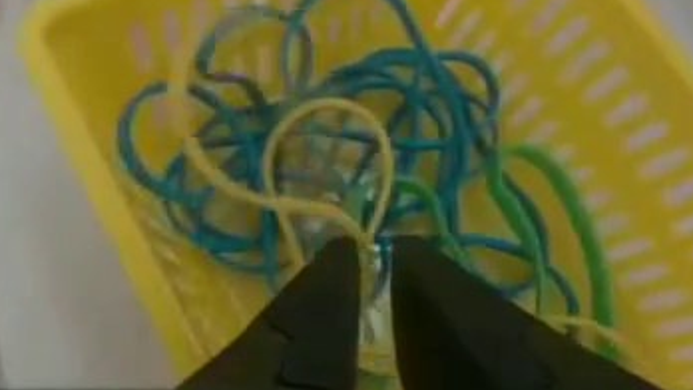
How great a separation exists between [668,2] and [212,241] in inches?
6.49

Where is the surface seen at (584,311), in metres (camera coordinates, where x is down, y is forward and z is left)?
(0.029, 0.168, -0.059)

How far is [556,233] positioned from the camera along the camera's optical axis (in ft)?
0.56

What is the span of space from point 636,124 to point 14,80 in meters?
0.15

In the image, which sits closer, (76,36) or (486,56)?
(76,36)

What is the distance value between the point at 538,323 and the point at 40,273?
0.12 m

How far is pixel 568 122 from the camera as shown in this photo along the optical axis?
0.528 ft

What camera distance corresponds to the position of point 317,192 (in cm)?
15.2

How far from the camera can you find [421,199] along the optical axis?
0.527 ft

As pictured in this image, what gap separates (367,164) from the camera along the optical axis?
15.6 cm

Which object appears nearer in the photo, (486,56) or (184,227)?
(184,227)

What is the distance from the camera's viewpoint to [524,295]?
0.549 feet

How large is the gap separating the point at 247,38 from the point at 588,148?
3.38 inches

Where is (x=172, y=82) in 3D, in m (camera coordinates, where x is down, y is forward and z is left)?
(-0.024, 0.135, 0.037)

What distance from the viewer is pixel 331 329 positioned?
73mm

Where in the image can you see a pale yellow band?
[331,166]

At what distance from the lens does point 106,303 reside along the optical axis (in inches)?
6.05

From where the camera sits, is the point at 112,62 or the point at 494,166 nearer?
the point at 112,62
